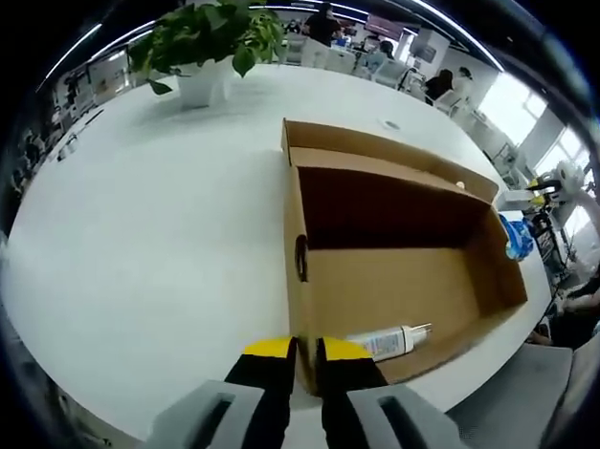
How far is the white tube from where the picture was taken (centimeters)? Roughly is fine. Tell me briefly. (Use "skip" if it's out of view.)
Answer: Roughly 14cm.
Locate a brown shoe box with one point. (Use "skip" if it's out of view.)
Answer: [394, 291]
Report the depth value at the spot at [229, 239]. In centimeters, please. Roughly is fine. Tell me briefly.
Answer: Close to 21cm.
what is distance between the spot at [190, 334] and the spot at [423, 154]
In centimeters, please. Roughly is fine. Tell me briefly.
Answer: ~44cm
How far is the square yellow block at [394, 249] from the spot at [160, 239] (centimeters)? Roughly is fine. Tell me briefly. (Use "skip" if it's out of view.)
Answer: skip
